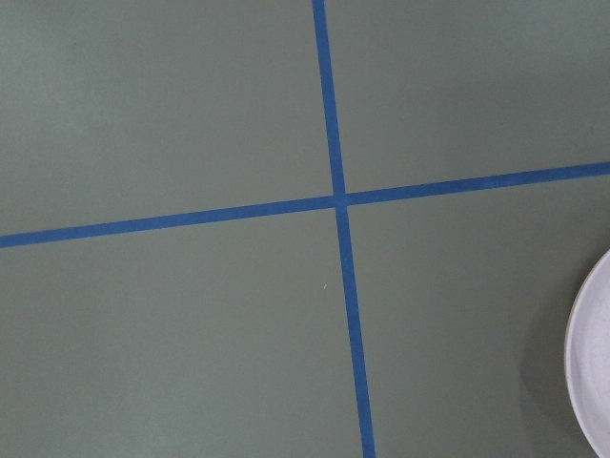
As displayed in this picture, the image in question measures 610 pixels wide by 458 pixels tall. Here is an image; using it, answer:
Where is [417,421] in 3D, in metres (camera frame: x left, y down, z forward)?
(-0.089, 0.150, 0.351)

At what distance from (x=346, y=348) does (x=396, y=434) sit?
78 millimetres

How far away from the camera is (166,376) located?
0.363m

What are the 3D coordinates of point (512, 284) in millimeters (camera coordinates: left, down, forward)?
(-163, 42, 350)

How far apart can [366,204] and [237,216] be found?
0.105m

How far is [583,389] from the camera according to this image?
1.097ft

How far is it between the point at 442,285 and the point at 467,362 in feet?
0.207

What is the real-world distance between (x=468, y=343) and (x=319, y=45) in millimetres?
267

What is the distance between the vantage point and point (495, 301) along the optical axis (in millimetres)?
350

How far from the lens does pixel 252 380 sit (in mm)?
359

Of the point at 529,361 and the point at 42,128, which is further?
the point at 42,128

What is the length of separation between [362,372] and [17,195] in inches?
12.70

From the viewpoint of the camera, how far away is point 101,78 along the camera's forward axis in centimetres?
37.1

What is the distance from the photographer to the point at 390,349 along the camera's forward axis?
0.354m

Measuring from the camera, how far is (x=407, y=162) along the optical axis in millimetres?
356

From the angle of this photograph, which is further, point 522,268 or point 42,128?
point 42,128

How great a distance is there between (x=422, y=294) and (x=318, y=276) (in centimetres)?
8.4

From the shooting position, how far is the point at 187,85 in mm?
367

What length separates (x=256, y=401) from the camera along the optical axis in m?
0.358

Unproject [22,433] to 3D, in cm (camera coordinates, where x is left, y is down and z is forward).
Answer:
(23.7, 16.9, 36.9)

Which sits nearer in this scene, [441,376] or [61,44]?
[441,376]
